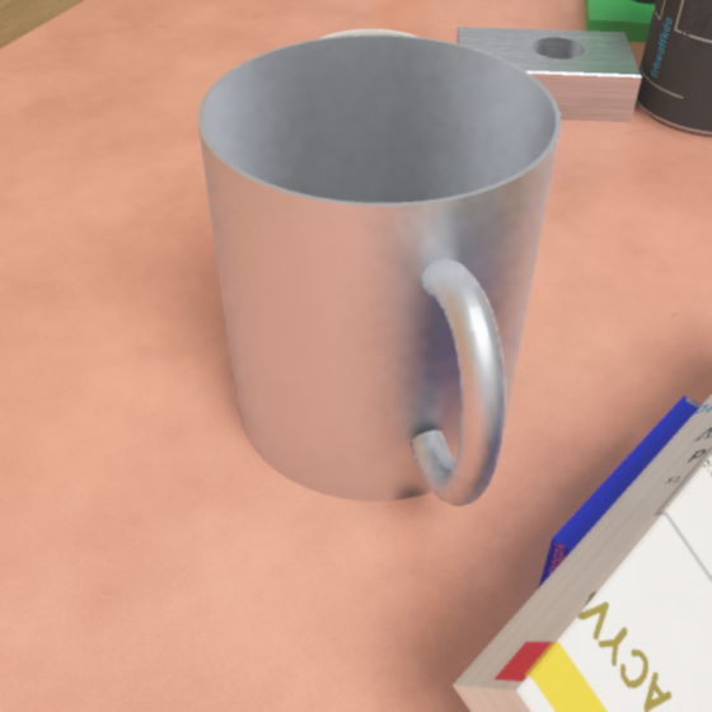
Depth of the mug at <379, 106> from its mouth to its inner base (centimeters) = 10 centimeters
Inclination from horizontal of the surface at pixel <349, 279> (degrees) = 90 deg
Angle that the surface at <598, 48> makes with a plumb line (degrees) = 90 deg
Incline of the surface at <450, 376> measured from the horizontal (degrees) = 90 deg
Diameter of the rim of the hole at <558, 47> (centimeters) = 3 centimeters
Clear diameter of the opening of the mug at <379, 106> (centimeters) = 9 centimeters
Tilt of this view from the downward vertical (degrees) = 47 deg
